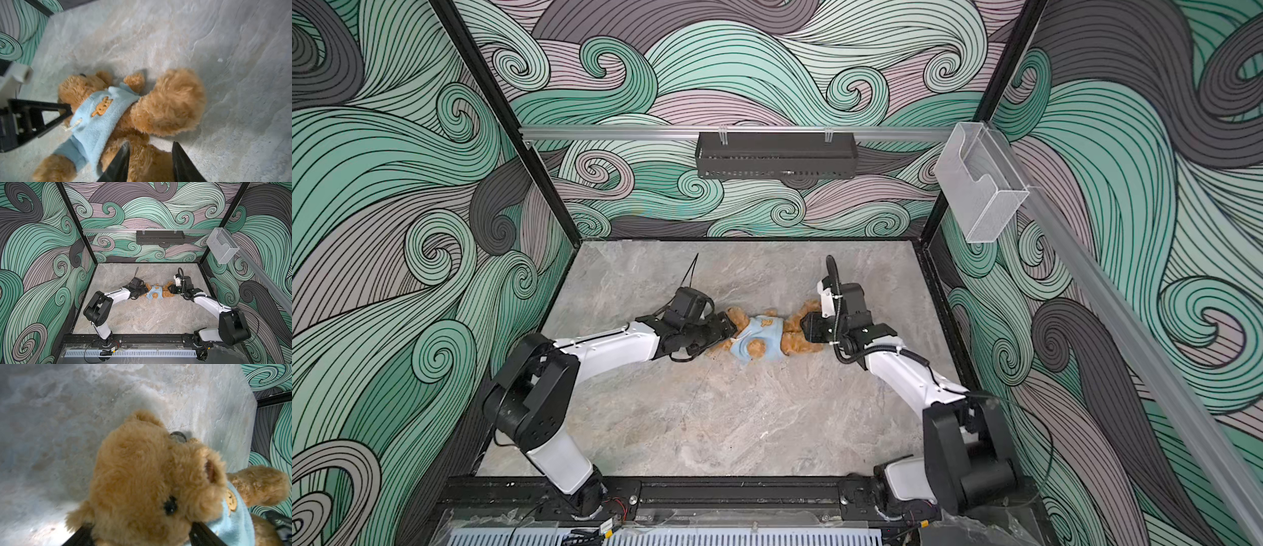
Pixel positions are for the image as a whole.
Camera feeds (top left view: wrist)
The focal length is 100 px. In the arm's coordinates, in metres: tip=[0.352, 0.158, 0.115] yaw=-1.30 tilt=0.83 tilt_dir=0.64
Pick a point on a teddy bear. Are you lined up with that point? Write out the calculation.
Teddy bear: at (167, 102)
Spot straight below the gripper: (170, 134)
Offset right in the image ≈ 0.013 m, after correcting for the viewing angle (in raw pixels, the point is left of the landing spot)
Offset up in the image ≈ 0.043 m
Image right, in the arm's axes = (cos(yaw), sin(yaw)) = (cos(-1.30), sin(-1.30)) = (0.267, -0.964)
Image up, in the arm's axes = (-sin(yaw), cos(yaw)) = (0.964, 0.267)
Move = offset right * image right + offset up * image up = 0.013 * (0.267, -0.964) + 0.043 * (0.964, 0.267) = (0.045, -0.001) m
New position = tip + move = (0.352, 0.158) + (0.045, -0.001) = (0.397, 0.157) m
Length of the move = sqrt(0.045^2 + (-0.001)^2) = 0.045 m
Lined up (within 0.02 m)? 0.045 >= 0.02, so no
